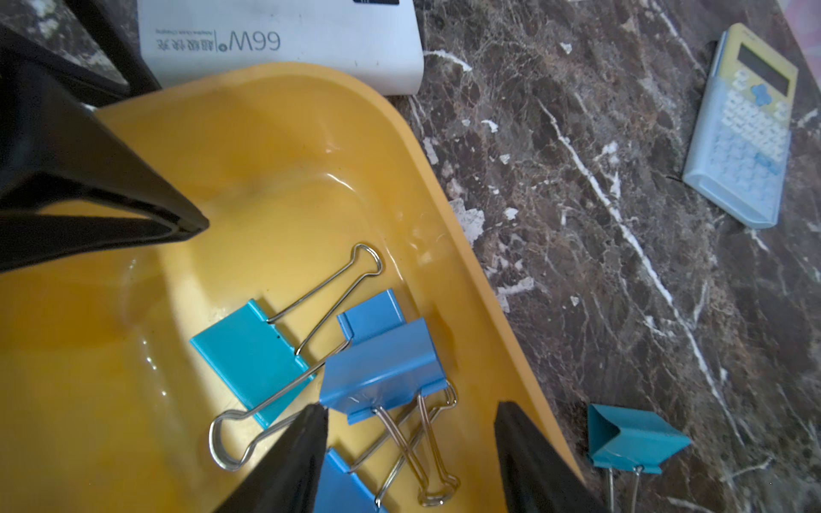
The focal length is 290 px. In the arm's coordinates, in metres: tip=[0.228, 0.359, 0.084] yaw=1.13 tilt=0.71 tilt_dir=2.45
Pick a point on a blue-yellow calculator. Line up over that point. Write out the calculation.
Blue-yellow calculator: pixel (746, 133)
Spot straight below the gripper: (391, 395)
Error right in the picture ≈ 0.293 m
Error up in the picture ≈ 0.176 m
Picture right, in the arm's axes = (cos(yaw), sin(yaw)) = (cos(1.13), sin(1.13)) = (0.427, 0.904)
Picture up, in the arm's axes = (-sin(yaw), cos(yaw)) = (-0.904, 0.427)
Move = error right × picture right + error up × picture up = 0.293 × (0.427, 0.904) + 0.176 × (-0.904, 0.427) = (-0.034, 0.340) m
New position = tip + move = (0.228, 0.359) + (-0.034, 0.340) = (0.194, 0.699) m
Length of the move = √((-0.034)² + 0.340²) = 0.342 m
Lined up before the move (within 0.02 m)? 0.342 ≥ 0.02, so no
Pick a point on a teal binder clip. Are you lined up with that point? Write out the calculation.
Teal binder clip: pixel (251, 351)
Spot straight below the gripper: (391, 395)
Error right in the picture ≈ -0.066 m
Error up in the picture ≈ 0.016 m
Picture right, in the arm's axes = (cos(yaw), sin(yaw)) = (cos(1.13), sin(1.13)) = (0.427, 0.904)
Picture up, in the arm's axes = (-sin(yaw), cos(yaw)) = (-0.904, 0.427)
Move = error right × picture right + error up × picture up = -0.066 × (0.427, 0.904) + 0.016 × (-0.904, 0.427) = (-0.043, -0.053) m
New position = tip + move = (0.228, 0.359) + (-0.043, -0.053) = (0.185, 0.306) m
Length of the move = √((-0.043)² + (-0.053)²) = 0.068 m
Lined up (within 0.02 m)? 0.068 ≥ 0.02, so no
